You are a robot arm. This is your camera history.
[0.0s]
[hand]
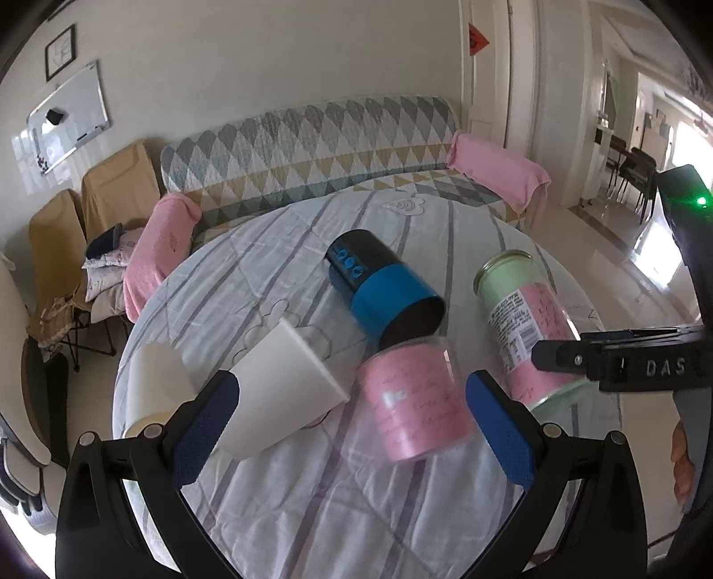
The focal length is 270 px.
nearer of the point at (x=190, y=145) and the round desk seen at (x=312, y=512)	round desk seen at (x=312, y=512)
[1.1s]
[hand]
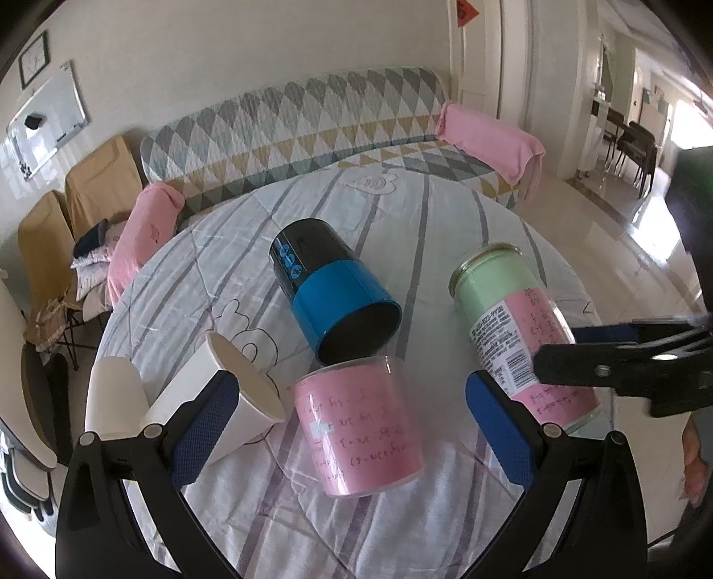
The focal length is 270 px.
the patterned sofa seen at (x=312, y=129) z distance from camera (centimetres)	108
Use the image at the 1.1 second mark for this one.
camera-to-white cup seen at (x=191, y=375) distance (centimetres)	13
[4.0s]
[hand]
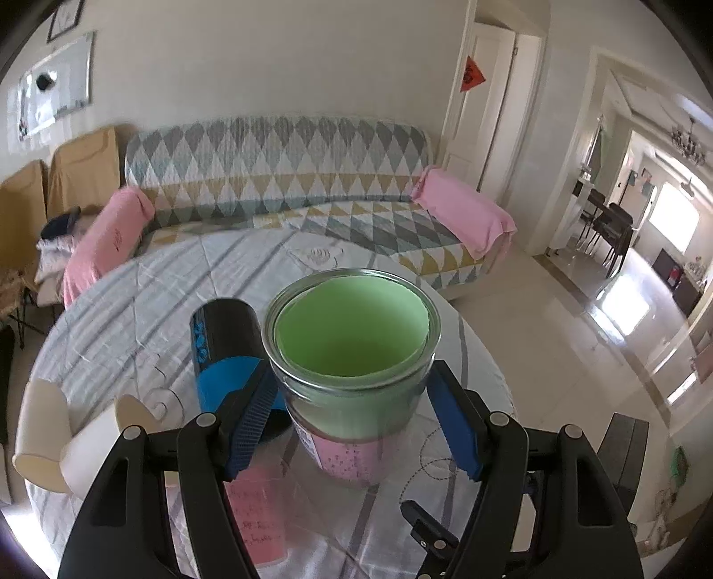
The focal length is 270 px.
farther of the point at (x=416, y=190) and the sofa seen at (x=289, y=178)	point at (x=416, y=190)
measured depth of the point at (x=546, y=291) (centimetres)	174
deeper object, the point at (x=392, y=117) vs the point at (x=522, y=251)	point at (x=522, y=251)
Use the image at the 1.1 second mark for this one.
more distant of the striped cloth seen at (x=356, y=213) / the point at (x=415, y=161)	point at (x=415, y=161)
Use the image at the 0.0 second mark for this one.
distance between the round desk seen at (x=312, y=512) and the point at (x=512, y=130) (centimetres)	287
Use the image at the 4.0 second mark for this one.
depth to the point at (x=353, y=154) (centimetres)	122
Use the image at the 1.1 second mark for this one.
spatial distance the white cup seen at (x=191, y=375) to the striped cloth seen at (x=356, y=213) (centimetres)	25
